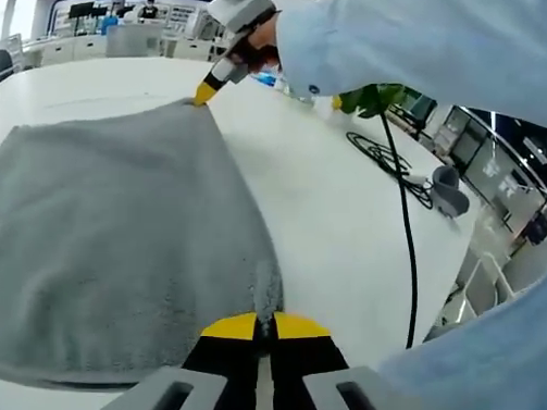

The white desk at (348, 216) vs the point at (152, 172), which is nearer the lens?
The point at (152, 172).

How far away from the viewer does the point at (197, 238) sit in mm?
154 mm.

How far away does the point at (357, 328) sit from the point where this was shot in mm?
169 mm.

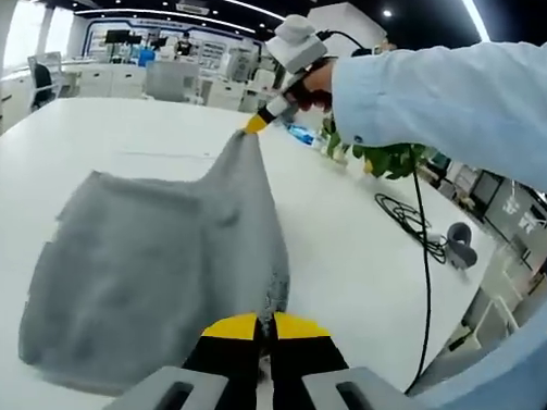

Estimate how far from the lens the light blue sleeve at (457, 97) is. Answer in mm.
146 mm.

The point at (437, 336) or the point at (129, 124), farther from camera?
The point at (129, 124).

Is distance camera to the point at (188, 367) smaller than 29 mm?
No.

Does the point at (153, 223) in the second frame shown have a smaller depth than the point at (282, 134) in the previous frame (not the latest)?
Yes.

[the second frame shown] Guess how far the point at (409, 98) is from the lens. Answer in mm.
187 mm.

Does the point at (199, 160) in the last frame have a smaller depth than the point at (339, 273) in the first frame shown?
No.

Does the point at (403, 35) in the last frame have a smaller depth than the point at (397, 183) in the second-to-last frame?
No.

